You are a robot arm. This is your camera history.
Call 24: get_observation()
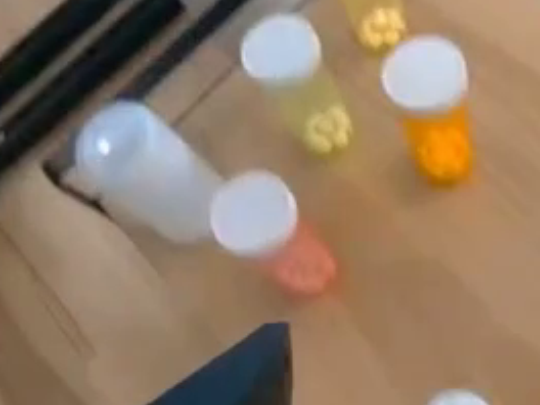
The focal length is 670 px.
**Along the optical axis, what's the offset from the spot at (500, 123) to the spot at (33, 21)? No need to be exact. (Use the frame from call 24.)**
34 cm

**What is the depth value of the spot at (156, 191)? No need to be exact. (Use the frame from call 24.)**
24 cm

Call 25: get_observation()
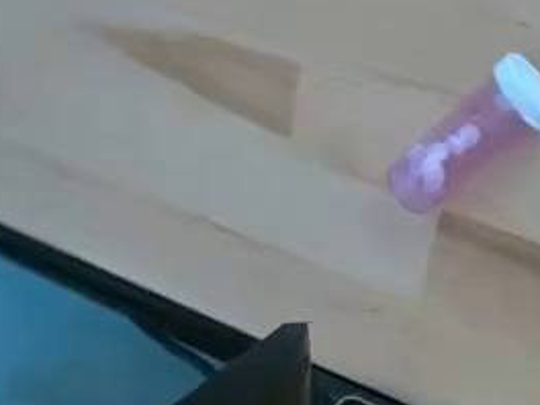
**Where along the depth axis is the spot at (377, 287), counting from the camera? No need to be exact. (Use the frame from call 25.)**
28 cm

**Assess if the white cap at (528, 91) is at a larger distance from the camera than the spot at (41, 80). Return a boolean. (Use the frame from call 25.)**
False

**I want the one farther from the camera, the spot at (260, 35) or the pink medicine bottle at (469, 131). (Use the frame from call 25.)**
The spot at (260, 35)

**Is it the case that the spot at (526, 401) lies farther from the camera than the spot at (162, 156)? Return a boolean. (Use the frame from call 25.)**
False

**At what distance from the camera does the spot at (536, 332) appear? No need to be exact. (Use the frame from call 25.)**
24 cm

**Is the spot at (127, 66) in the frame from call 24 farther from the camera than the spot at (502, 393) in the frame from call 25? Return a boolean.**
True

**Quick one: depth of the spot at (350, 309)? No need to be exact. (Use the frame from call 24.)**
25 cm

